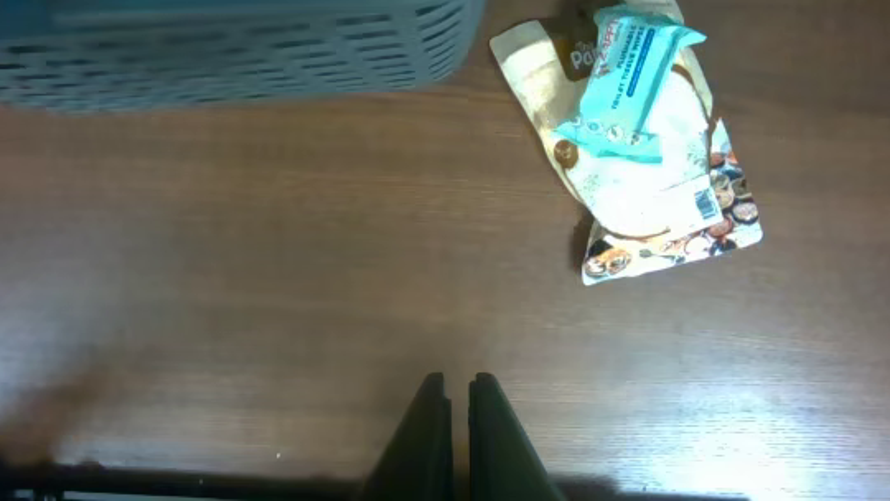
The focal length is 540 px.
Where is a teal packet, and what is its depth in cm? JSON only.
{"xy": [641, 40], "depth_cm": 37.4}
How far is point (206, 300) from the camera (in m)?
0.439
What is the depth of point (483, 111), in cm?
44.1
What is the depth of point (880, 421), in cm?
41.9
